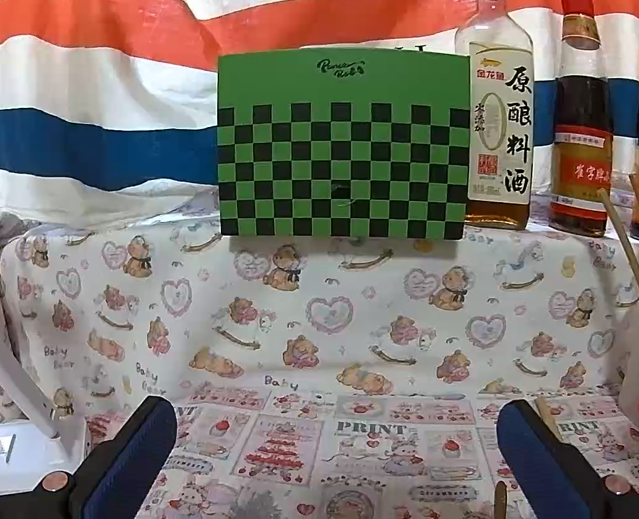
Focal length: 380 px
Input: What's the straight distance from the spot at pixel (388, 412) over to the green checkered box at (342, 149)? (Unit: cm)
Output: 20.6 centimetres
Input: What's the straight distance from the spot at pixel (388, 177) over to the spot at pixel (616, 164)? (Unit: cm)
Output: 27.3 centimetres
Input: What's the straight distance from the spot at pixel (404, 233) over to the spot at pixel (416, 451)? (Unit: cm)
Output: 15.6 centimetres
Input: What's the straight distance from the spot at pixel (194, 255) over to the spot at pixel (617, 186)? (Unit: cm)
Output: 42.6 centimetres
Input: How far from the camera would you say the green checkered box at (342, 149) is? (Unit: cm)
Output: 24.5 centimetres
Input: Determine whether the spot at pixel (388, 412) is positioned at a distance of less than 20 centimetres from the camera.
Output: no
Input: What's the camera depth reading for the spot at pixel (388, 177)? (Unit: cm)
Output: 24.8 centimetres
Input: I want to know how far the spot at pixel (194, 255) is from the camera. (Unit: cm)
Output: 29.7 centimetres
